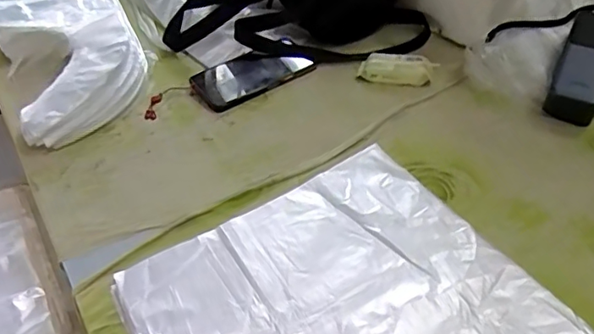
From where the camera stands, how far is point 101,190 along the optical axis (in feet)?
1.992

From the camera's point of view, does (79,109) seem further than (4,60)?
No

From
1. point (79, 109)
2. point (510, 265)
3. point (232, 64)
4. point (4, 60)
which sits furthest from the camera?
point (4, 60)

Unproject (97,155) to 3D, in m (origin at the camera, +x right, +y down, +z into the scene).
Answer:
(-0.239, -0.014, 0.651)

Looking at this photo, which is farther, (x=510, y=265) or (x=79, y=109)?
(x=79, y=109)

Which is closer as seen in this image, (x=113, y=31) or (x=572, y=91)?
(x=572, y=91)

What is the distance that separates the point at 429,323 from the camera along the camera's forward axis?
1.483 ft

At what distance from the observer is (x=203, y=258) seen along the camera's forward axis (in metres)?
0.511

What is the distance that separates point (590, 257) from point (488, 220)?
3.51 inches

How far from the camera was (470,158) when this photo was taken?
0.602 metres

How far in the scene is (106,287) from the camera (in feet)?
1.672

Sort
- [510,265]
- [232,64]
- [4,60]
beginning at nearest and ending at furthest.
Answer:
[510,265], [232,64], [4,60]

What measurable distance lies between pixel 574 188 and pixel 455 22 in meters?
0.306

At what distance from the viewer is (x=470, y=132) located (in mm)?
630

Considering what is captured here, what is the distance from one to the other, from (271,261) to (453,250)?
0.165m

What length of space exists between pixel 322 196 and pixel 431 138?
154 mm

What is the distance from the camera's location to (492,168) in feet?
1.940

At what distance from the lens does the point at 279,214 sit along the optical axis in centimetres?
55.1

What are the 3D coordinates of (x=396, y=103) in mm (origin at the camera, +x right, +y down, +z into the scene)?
(123, -78, 682)

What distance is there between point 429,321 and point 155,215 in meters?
0.288

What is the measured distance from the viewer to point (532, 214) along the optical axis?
542 millimetres

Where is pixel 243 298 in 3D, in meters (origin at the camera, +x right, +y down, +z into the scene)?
(-0.047, 0.113, 0.479)

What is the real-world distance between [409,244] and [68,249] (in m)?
0.334
